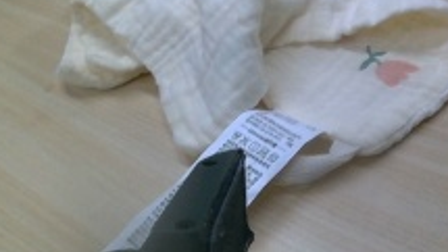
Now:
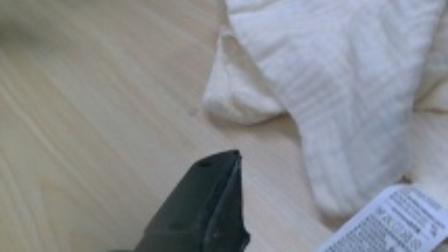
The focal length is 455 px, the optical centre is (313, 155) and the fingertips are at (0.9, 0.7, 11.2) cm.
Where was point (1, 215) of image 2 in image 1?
out of view
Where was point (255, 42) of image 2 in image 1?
[100, 0]
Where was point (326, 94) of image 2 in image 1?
[177, 39]
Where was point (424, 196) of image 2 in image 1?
[281, 116]
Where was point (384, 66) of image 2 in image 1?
out of view
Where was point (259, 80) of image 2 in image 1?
[114, 42]
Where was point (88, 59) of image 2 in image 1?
out of view
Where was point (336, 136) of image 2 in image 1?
[191, 76]
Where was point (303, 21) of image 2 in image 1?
out of view
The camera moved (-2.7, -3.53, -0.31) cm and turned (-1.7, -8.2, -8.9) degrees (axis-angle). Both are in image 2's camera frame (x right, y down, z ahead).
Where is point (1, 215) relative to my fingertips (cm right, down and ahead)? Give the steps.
In image 1: out of view, so can't triangulate
Depth ≈ 21.9 cm
Right of the camera ≈ -15.2 cm
Down from the camera ≈ 2.9 cm
From the fingertips = (right, down, depth) − fingertips = (-15.2, 2.9, 21.9) − (0.9, 0.7, 11.2) = (-16.1, 2.2, 10.7) cm
Between the fingers? no
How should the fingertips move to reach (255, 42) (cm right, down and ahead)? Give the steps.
In image 1: (100, 0)
Lens distortion: small
With the camera's turn undone = (100, 0) rotated by (1.7, 8.2, 8.9) degrees = (199, -32)
Disparity in y = -32 − 42 = -74 px
Pixels from centre = -32 − 155 = -187 px
Depth = (focal length × move down − pixels from centre × move ahead) / disparity = (455 × (-3.53) − (-187) × (-0.31)) / (-74) = (-1606.15 − 57.97) / (-74) = -1664.12 / (-74) = 22.5 cm
Right of the camera = (x − centre x) × depth / focal length = (255 − 313) × 22.5 / 455 = -2.9 cm
Down from the camera = (y − centre y) × depth / focal length = (42 − 155) × 22.5 / 455 = -5.6 cm
From the fingertips = (right, down, depth) − fingertips = (-2.9, -5.6, 22.5) − (0.9, 0.7, 11.2) = (-3.8, -6.3, 11.3) cm
Between the fingers? no
